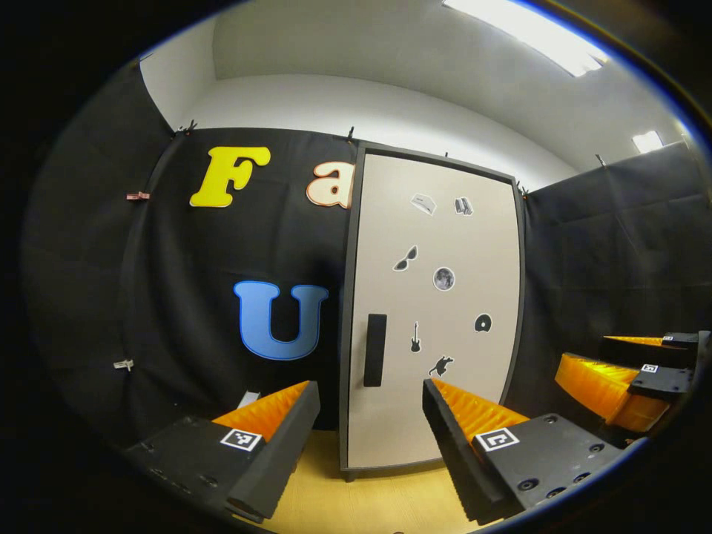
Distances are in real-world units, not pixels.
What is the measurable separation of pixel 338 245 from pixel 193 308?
24.46 inches

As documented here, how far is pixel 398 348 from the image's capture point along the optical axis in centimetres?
39.2

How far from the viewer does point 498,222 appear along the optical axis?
0.42 meters

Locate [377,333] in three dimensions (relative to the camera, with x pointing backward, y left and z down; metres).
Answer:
(-0.363, -0.034, 0.120)

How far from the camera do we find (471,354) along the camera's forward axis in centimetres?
39.3

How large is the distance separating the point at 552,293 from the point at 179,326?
1581mm

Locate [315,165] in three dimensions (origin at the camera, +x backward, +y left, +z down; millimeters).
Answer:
(-910, 176, -488)

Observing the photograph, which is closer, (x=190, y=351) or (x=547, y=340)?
(x=190, y=351)

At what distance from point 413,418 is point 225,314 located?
2.326ft

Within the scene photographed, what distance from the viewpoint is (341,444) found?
0.36 metres

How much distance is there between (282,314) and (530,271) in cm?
119.8

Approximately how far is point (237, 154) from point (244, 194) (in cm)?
22.8

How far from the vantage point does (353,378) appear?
38.5 cm

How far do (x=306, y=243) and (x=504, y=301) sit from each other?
2.272 ft

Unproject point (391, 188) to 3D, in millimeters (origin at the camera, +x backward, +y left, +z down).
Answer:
(-426, -67, -172)

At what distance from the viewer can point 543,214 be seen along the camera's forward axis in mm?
964

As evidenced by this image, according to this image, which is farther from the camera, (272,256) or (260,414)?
(272,256)

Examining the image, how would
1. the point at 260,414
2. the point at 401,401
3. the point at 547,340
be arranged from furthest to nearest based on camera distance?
the point at 547,340
the point at 401,401
the point at 260,414

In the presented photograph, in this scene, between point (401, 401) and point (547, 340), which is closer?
point (401, 401)

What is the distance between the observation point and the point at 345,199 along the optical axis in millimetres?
934

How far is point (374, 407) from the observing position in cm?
38.2

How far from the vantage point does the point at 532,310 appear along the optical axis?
906mm

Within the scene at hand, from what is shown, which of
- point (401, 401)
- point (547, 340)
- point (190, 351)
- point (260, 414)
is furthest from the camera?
point (547, 340)
